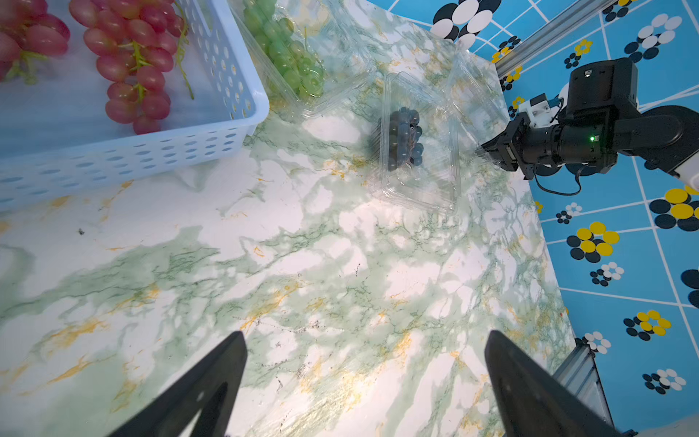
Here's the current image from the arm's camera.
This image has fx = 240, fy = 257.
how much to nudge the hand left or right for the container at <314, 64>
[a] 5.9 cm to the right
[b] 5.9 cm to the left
[b]

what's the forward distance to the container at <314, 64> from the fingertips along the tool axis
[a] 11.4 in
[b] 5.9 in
[a]

